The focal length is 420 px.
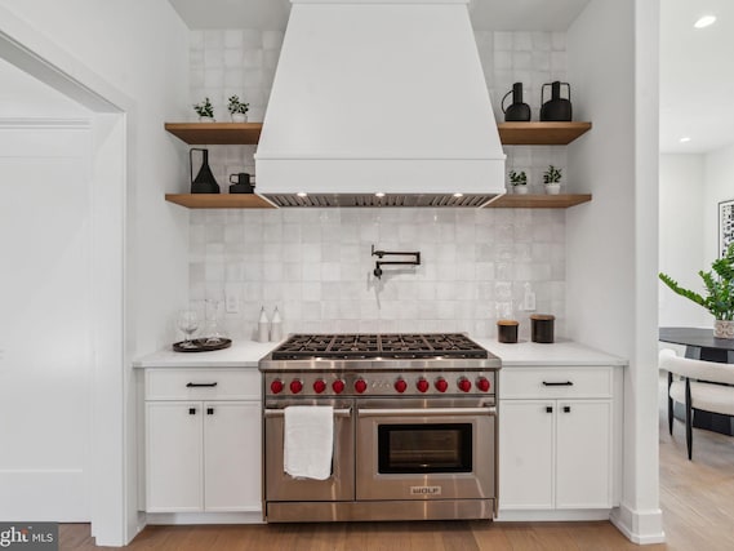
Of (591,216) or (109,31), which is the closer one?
(109,31)

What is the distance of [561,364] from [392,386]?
0.94m

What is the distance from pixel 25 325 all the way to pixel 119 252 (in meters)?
0.77

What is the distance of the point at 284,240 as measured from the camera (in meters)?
2.98

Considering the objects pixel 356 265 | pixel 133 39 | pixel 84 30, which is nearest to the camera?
pixel 84 30

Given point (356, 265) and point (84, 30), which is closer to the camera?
point (84, 30)

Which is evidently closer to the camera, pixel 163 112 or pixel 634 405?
pixel 634 405

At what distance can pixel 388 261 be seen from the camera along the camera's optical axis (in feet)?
9.75

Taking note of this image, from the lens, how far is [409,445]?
231cm

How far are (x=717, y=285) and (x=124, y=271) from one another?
173 inches

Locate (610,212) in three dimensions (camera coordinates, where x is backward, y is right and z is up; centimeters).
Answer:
(-239, 143, 37)

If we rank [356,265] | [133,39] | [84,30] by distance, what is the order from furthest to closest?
[356,265] > [133,39] > [84,30]

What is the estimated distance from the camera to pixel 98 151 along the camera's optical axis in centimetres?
221

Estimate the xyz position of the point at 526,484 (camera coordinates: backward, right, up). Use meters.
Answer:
(-2.27, 0.88, -1.15)

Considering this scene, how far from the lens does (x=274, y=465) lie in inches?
89.0

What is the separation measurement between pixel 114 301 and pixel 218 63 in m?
1.83

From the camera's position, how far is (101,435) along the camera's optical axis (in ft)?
7.22

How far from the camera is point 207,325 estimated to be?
2961 millimetres

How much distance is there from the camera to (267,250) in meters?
2.98

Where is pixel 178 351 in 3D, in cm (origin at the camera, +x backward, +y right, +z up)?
(-249, -110, -45)

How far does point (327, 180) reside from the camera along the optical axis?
7.64ft

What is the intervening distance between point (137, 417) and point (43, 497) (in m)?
0.73

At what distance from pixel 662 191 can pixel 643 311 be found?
15.6ft
